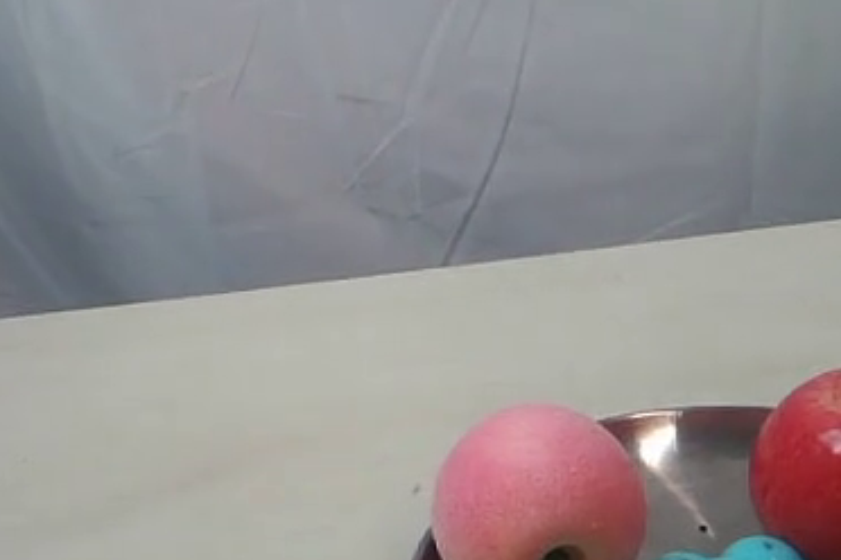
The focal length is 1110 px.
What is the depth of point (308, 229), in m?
0.835
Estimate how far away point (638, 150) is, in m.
0.821
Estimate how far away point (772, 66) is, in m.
0.794
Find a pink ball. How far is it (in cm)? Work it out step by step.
Position in the image: (539, 482)
Endpoints: (435, 537), (636, 468)
Size in the image = √((636 - 435)² + (537 - 468)²) = 213 px
Real size ≈ 7.6 cm
Depth = focal length · real size / size in the image = 1110 · 7.6 / 213 = 39.6 cm
